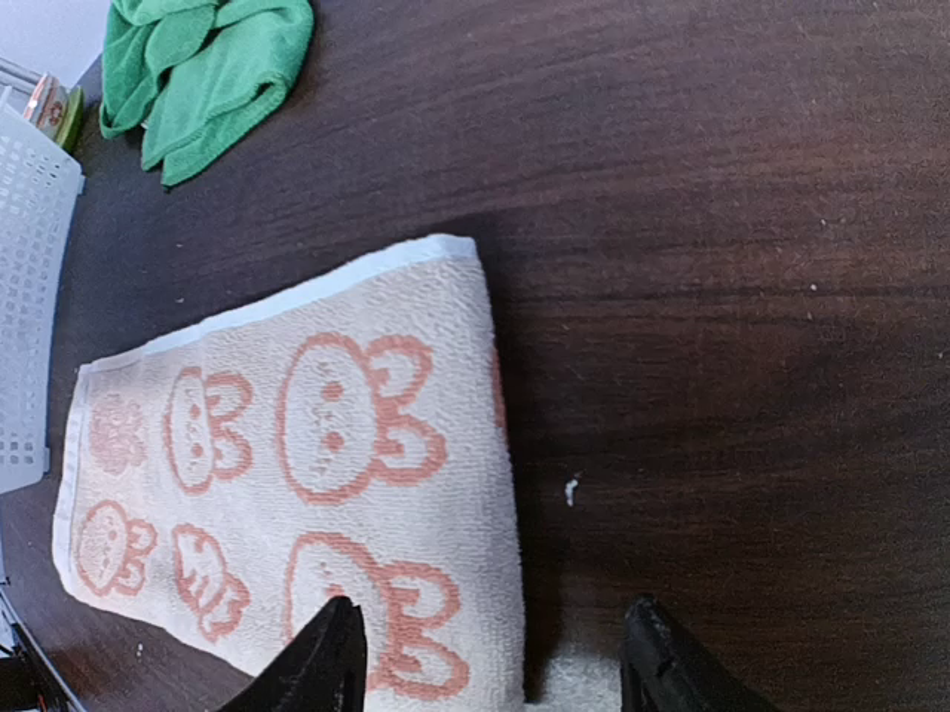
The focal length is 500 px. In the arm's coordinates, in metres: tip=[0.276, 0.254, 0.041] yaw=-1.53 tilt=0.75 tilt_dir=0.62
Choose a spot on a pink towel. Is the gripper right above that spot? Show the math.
Pink towel: pixel (294, 451)
Spot straight below the gripper: (529, 596)
Gap right in the image ≈ -0.072 m
Gap up in the image ≈ 0.035 m
Image right, in the arm's axes = (cos(yaw), sin(yaw)) = (cos(-1.53), sin(-1.53)) = (0.041, -0.999)
Image up, in the arm's axes = (-sin(yaw), cos(yaw)) = (0.999, 0.041)
Move = gap right · image right + gap up · image up = -0.072 · (0.041, -0.999) + 0.035 · (0.999, 0.041) = (0.032, 0.073) m
Target = tip + move = (0.276, 0.254) + (0.032, 0.073) = (0.308, 0.327) m
Distance to move = √(0.032² + 0.073²) = 0.080 m
Lined up (within 0.02 m)? 0.080 ≥ 0.02, so no
